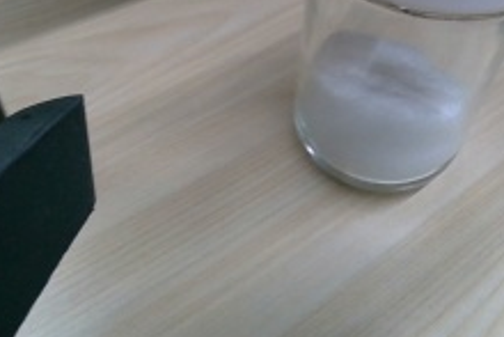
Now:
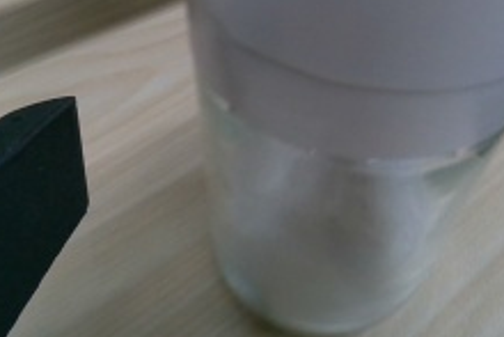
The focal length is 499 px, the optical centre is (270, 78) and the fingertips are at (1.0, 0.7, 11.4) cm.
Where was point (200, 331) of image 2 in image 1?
[288, 190]
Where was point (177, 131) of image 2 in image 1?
[254, 57]
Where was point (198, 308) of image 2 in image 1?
[285, 175]
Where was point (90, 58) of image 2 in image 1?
[177, 2]
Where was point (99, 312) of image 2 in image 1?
[204, 180]
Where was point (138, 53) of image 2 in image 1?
out of view
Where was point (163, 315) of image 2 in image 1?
[256, 182]
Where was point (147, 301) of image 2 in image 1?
[242, 173]
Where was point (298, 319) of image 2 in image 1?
[367, 175]
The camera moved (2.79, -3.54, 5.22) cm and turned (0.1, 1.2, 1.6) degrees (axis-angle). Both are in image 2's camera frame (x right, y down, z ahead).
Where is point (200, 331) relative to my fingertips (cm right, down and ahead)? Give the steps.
Same point in image 1: (288, 190)
Lens distortion: small
Without the rotation = (288, 190) rotated by (-0.1, -1.2, -1.6) degrees = (281, 190)
Disparity in y = 190 - 331 = -141 px
Pixels from centre = 190 - 78 = 112 px
Depth = (focal length * move down - pixels from centre * move ahead) / disparity = (499 * (-3.54) - 112 * 5.22) / (-141) = (-1766.46 - 584.64) / (-141) = -2351.1 / (-141) = 16.7 cm
Right of the camera = (x - centre x) * depth / focal length = (200 - 270) * 16.7 / 499 = -2.3 cm
Down from the camera = (y - centre y) * depth / focal length = (331 - 78) * 16.7 / 499 = 8.5 cm
Offset = (right, down, depth) - fingertips = (-2.3, 8.5, 16.7) - (1.0, 0.7, 11.4) = (-3.3, 7.8, 5.3) cm
Is that point where the fingertips would close? no
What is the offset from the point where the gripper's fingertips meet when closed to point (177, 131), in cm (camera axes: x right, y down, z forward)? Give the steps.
Same point in image 1: (254, 57)
Lens distortion: small
Without the rotation = (254, 57) rotated by (-0.1, -1.2, -1.6) degrees = (243, 58)
Disparity in y = 58 - 131 = -73 px
Pixels from centre = 58 - 78 = -20 px
Depth = (focal length * move down - pixels from centre * move ahead) / disparity = (499 * (-3.54) - (-20) * 5.22) / (-73) = (-1766.46 - (-104.4)) / (-73) = -1662.06 / (-73) = 22.8 cm
Right of the camera = (x - centre x) * depth / focal length = (177 - 270) * 22.8 / 499 = -4.2 cm
Down from the camera = (y - centre y) * depth / focal length = (131 - 78) * 22.8 / 499 = 2.4 cm
Offset = (right, down, depth) - fingertips = (-4.2, 2.4, 22.8) - (1.0, 0.7, 11.4) = (-5.2, 1.7, 11.4) cm
Is that point where the fingertips would close? no
